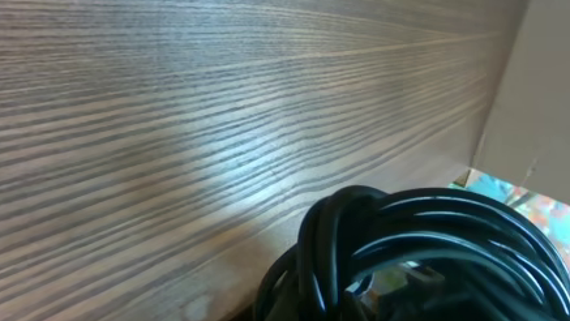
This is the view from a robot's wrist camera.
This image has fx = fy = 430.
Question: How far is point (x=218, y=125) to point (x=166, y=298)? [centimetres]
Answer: ~12.8 cm

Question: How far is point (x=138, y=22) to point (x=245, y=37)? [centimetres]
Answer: ~6.9 cm

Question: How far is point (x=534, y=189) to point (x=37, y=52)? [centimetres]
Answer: ~81.1 cm

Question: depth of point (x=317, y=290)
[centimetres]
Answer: ~8.3 cm

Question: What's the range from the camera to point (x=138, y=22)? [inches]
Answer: ~8.1 in

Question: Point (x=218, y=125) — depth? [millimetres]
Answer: ~271 mm

